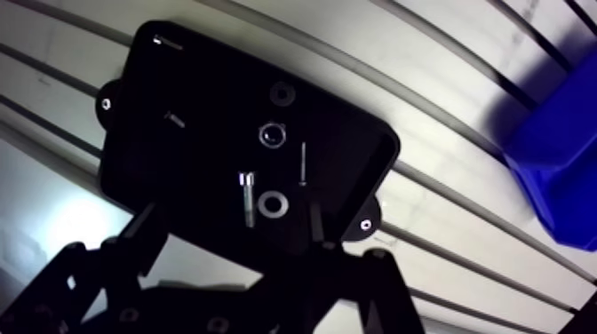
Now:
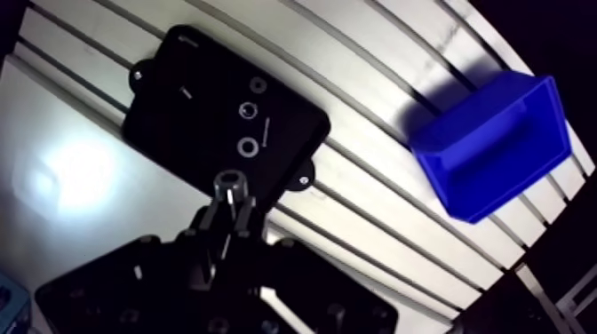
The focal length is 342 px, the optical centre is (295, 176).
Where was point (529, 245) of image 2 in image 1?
out of view
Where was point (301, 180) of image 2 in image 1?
[363, 226]
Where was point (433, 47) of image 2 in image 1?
[518, 14]
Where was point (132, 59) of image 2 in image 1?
[97, 82]
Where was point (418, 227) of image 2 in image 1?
[511, 258]
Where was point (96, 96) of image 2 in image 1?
[62, 140]
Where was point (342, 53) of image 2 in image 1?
[401, 32]
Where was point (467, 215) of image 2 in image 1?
[584, 242]
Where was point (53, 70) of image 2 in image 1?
[10, 113]
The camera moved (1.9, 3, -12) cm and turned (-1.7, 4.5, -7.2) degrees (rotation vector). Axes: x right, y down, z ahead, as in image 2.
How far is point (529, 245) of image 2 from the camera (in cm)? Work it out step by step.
Match in image 1: out of view, so can't triangulate
Depth by eye ≈ 43.1 cm
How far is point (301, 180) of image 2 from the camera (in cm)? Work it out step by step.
Match in image 1: (363, 226)
Lens distortion: small
Without the rotation = (363, 226) rotated by (1.7, -4.5, 7.2) degrees = (329, 221)
Parallax in y = 221 - 180 = 41 px
Pixels from centre = 221 - 176 = 45 px
Depth = (focal length × move down - pixels from centre × move ahead) / parallax = (342 × 3 - 45 × (-12)) / 41 = (1026 - (-540)) / 41 = 1566 / 41 = 38.2 cm
